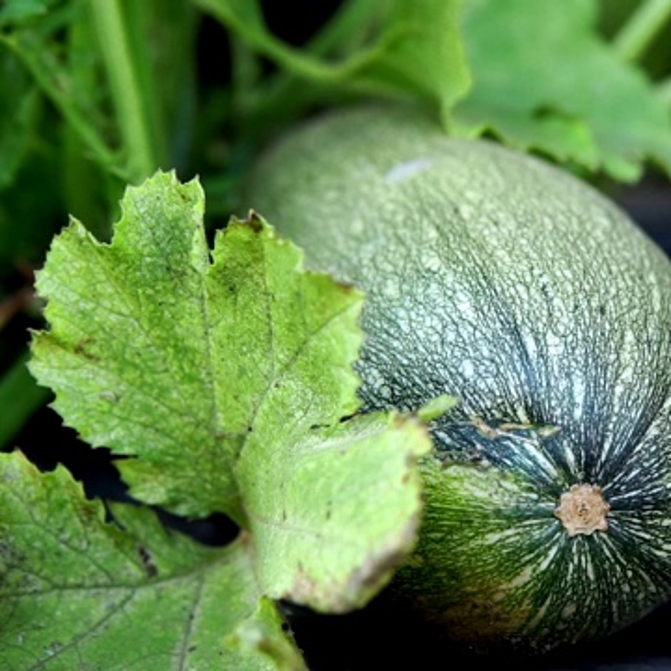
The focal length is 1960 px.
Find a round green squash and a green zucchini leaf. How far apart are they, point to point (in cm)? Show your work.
Round green squash: pixel (524, 373), depth: about 61.5 cm
Green zucchini leaf: pixel (232, 390), depth: about 61.3 cm
Gap across the image: about 9.2 cm
Depth gap = 61.5 - 61.3 = 0.2 cm
Straight-line distance = sqrt(gap across the image^2 + depth gap^2) = sqrt(9.2^2 + 0.2^2) = 9.2 cm
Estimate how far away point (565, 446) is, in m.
0.599
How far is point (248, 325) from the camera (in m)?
0.606
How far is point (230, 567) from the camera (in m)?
0.632
